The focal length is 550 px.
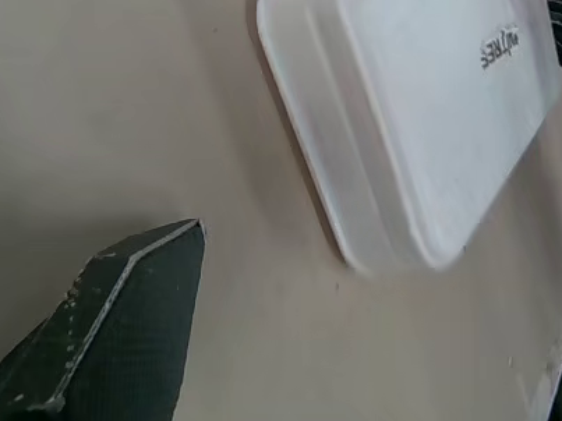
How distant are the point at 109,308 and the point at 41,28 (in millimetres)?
51

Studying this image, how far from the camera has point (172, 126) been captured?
110mm

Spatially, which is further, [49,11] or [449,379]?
[449,379]

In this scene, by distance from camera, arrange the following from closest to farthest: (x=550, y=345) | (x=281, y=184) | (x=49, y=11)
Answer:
(x=49, y=11) → (x=281, y=184) → (x=550, y=345)

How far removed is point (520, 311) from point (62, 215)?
232mm

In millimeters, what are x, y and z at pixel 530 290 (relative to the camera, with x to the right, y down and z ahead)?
(130, 42, 274)

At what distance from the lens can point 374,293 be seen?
156mm

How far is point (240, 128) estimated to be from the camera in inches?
4.83

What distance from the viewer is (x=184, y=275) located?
0.295 feet

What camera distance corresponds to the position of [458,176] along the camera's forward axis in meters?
0.15

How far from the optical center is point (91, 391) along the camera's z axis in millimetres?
64

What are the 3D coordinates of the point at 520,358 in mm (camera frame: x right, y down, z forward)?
(114, 71, 251)

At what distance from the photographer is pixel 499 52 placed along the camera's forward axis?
0.631 ft

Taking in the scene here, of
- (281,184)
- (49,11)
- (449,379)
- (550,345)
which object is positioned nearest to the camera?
(49,11)

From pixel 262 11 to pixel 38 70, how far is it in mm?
56

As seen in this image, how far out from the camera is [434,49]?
145 millimetres

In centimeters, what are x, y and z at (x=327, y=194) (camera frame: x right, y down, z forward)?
(1.2, -0.4, 13.9)

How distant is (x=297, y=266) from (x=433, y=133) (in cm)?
4.8

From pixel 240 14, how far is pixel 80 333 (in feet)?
0.28

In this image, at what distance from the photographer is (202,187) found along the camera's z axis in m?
0.11

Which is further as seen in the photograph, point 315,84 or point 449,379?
point 449,379

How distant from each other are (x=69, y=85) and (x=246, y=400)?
68 millimetres

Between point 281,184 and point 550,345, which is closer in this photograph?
point 281,184
